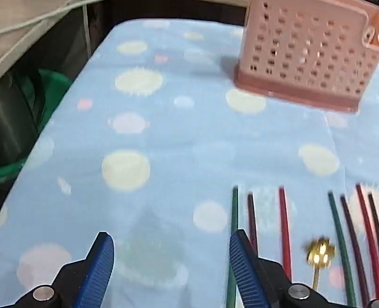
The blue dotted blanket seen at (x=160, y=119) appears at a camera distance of 31 cm.
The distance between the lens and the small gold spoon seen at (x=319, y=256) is 22 cm.
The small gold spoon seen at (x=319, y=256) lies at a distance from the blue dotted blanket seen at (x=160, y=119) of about 21 cm.
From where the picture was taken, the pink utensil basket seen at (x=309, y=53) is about 31 cm away.
